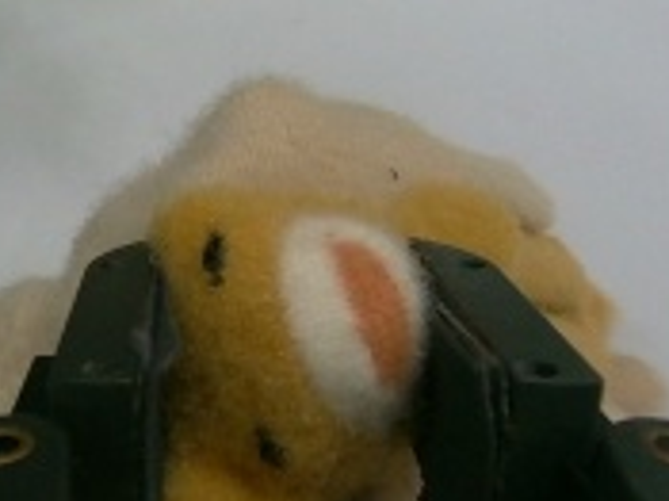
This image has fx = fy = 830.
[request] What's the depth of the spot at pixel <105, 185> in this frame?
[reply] 25.8 centimetres
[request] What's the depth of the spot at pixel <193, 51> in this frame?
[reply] 29.7 centimetres
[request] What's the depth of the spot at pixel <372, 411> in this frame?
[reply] 9.2 centimetres
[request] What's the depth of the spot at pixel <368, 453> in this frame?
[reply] 9.6 centimetres
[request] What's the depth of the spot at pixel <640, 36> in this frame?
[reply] 32.9 centimetres
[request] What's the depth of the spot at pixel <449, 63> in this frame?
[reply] 30.8 centimetres
